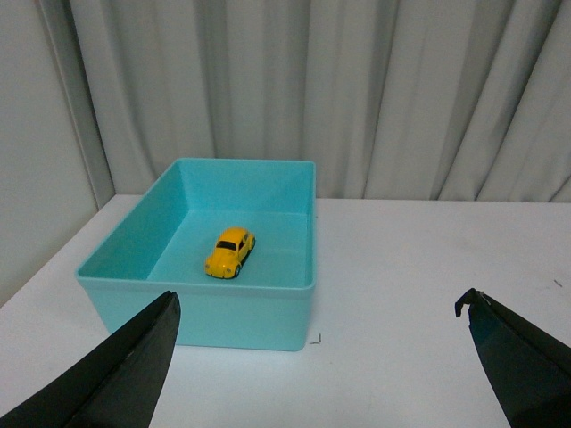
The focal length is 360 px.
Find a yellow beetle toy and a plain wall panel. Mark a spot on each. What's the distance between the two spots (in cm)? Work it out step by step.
Yellow beetle toy: at (230, 252), depth ≈ 47.7 cm
Plain wall panel: at (36, 152), depth ≈ 50.4 cm
Difference across the image ≈ 31.6 cm
Depth difference = 50.4 − 47.7 = 2.7 cm
Straight-line distance = √(difference across the image² + depth difference²) = √(31.6² + 2.7²) = 31.7 cm
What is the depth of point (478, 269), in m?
0.525
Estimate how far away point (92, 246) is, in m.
0.570
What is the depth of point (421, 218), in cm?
66.1
